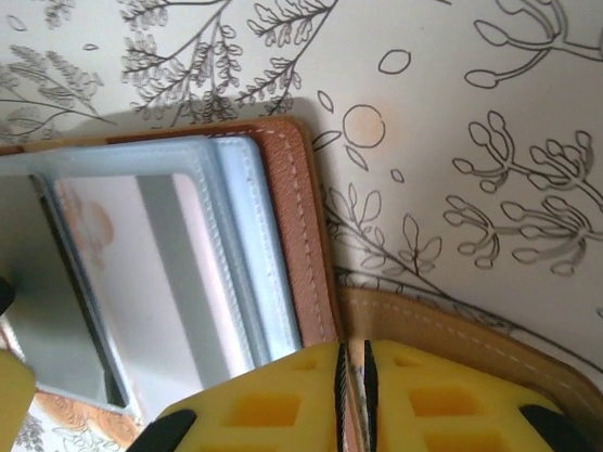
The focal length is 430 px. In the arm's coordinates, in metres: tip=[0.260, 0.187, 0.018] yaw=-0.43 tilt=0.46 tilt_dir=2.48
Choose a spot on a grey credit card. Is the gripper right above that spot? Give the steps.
Grey credit card: at (47, 328)
Spot straight below the gripper: (365, 345)
Offset right in the picture ~ -0.121 m
Offset up in the picture ~ -0.027 m (measured parallel to the ground, though from here the point appears above the landing spot)
Picture right, in the arm's axes = (cos(yaw), sin(yaw)) = (cos(-0.43), sin(-0.43)) = (0.909, -0.417)
Picture up, in the arm's axes = (-sin(yaw), cos(yaw)) = (0.417, 0.909)
Move = offset right * picture right + offset up * picture up = -0.121 * (0.909, -0.417) + (-0.027) * (0.417, 0.909) = (-0.121, 0.026) m
Goal = tip + move = (0.260, 0.187) + (-0.121, 0.026) = (0.139, 0.213) m
Distance to move = sqrt((-0.121)**2 + 0.026**2) = 0.124 m
Lined up (within 0.02 m)? 0.124 >= 0.02, so no
